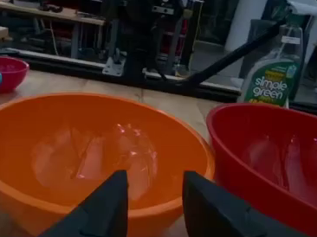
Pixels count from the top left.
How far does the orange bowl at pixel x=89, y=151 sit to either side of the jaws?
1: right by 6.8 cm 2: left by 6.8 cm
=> 2
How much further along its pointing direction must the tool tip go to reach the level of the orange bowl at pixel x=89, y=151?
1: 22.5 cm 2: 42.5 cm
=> 1
